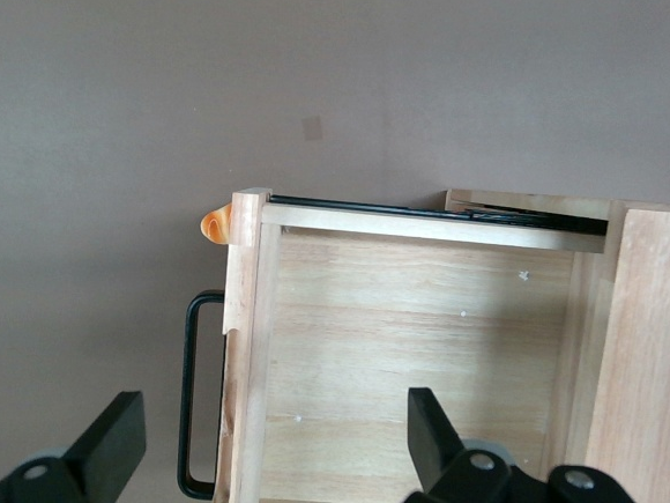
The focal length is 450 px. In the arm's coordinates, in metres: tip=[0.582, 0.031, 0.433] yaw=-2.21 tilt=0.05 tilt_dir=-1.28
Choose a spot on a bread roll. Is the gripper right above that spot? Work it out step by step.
Bread roll: pixel (216, 226)
Going straight down, the gripper lands at: (283, 260)
Error right in the picture ≈ -0.086 m
Error up in the picture ≈ 0.010 m
Picture right, in the arm's axes = (cos(yaw), sin(yaw)) = (cos(-2.21), sin(-2.21)) = (-0.597, -0.803)
Picture up, in the arm's axes = (-sin(yaw), cos(yaw)) = (0.803, -0.597)
Move = error right × picture right + error up × picture up = -0.086 × (-0.597, -0.803) + 0.010 × (0.803, -0.597) = (0.059, 0.063) m
New position = tip + move = (0.582, 0.031) + (0.059, 0.063) = (0.641, 0.094) m
Length of the move = √(0.059² + 0.063²) = 0.086 m
Lined up (within 0.02 m)? 0.086 ≥ 0.02, so no
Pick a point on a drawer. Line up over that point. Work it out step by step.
Drawer: pixel (418, 342)
Going straight down, the gripper lands at: (283, 260)
Error right in the picture ≈ 0.118 m
Error up in the picture ≈ -0.077 m
Picture right, in the arm's axes = (cos(yaw), sin(yaw)) = (cos(-2.21), sin(-2.21)) = (-0.597, -0.803)
Picture up, in the arm's axes = (-sin(yaw), cos(yaw)) = (0.803, -0.597)
Move = error right × picture right + error up × picture up = 0.118 × (-0.597, -0.803) + (-0.077) × (0.803, -0.597) = (-0.132, -0.049) m
New position = tip + move = (0.582, 0.031) + (-0.132, -0.049) = (0.450, -0.018) m
Length of the move = √((-0.132)² + (-0.049)²) = 0.141 m
Lined up already (within 0.02 m)? 0.141 ≥ 0.02, so no
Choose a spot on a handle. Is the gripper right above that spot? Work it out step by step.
Handle: pixel (190, 399)
Going straight down, the gripper lands at: (283, 260)
Error right in the picture ≈ -0.073 m
Error up in the picture ≈ -0.098 m
Picture right, in the arm's axes = (cos(yaw), sin(yaw)) = (cos(-2.21), sin(-2.21)) = (-0.597, -0.803)
Picture up, in the arm's axes = (-sin(yaw), cos(yaw)) = (0.803, -0.597)
Move = error right × picture right + error up × picture up = -0.073 × (-0.597, -0.803) + (-0.098) × (0.803, -0.597) = (-0.035, 0.117) m
New position = tip + move = (0.582, 0.031) + (-0.035, 0.117) = (0.547, 0.148) m
Length of the move = √((-0.035)² + 0.117²) = 0.122 m
Lined up (within 0.02 m)? 0.122 ≥ 0.02, so no
